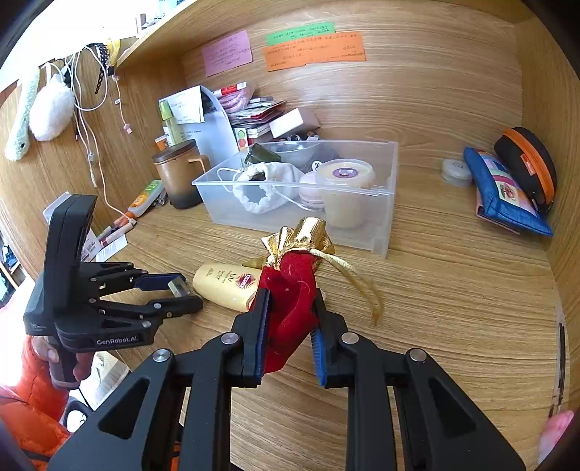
Query: Tell me the distance between pixel (468, 316) and pixel (284, 83). Give it in inches. Tell me briefly.
Result: The distance separating pixel (468, 316) and pixel (284, 83) is roughly 19 inches.
Query: Let me check the distance from pixel (397, 284) to pixel (330, 98). Give it in inches. Tell me briefly.
Result: distance from pixel (397, 284) to pixel (330, 98) is roughly 14 inches
Query: Which lies at the greater depth: pixel (330, 98) or pixel (397, 284)? Tell me briefly.
Result: Between pixel (330, 98) and pixel (397, 284), the one lying at greater depth is pixel (330, 98).
